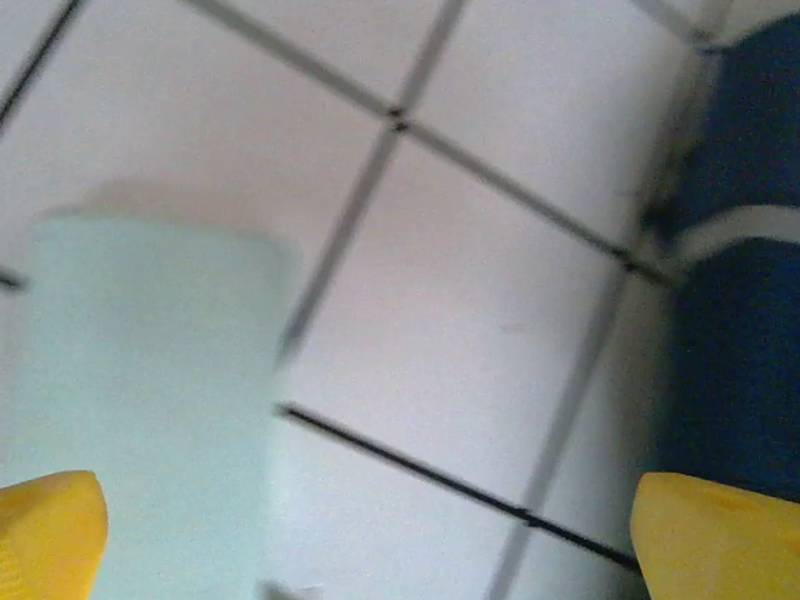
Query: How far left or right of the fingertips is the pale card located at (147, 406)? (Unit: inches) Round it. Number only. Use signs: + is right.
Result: -2
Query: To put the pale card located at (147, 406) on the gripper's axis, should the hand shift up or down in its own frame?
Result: down
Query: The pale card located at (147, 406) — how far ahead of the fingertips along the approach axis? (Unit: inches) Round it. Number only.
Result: 2
